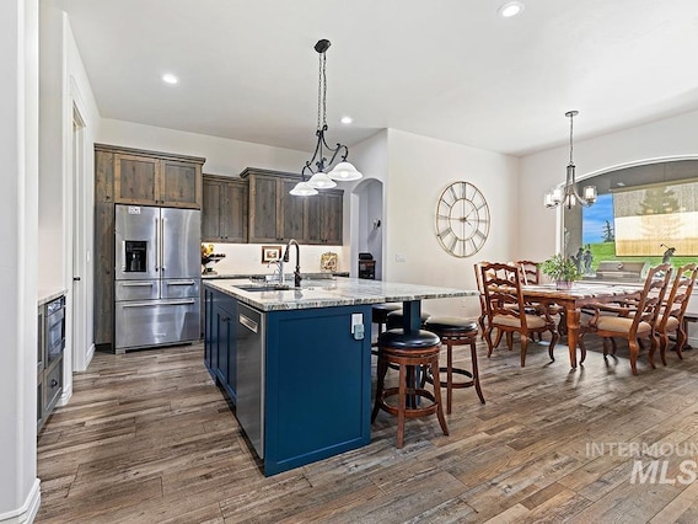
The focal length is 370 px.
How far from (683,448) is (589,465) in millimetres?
721

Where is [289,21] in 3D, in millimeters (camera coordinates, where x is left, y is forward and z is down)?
(472, 2960, -1918)

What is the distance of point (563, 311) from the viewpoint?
13.8 ft

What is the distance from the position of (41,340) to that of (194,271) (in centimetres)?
257

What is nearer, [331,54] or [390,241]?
[331,54]

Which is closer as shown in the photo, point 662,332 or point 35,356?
point 35,356

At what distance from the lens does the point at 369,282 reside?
353 cm

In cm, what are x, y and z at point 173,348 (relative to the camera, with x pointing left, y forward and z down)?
(219, 468, 109)

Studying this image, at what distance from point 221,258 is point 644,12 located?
5.46 m

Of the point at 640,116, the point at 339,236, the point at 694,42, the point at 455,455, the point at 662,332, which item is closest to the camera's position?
the point at 455,455

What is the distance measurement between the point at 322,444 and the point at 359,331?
2.18ft

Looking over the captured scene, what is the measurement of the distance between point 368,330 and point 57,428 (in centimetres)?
218

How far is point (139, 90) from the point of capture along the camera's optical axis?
4231 mm

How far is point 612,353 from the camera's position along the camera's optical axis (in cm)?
430

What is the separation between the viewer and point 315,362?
2.05 m

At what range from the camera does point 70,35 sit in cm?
319

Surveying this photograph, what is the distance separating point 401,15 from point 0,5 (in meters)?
2.41

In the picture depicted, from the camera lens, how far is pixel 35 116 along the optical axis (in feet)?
5.88

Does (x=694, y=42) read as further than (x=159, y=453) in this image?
Yes

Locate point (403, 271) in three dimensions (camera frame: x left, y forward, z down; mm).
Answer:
(-824, 5505, 138)

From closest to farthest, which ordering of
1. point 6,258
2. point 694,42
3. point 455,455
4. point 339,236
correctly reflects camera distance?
1. point 6,258
2. point 455,455
3. point 694,42
4. point 339,236

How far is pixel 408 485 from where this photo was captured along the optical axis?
185 cm

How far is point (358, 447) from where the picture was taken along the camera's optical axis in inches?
87.0
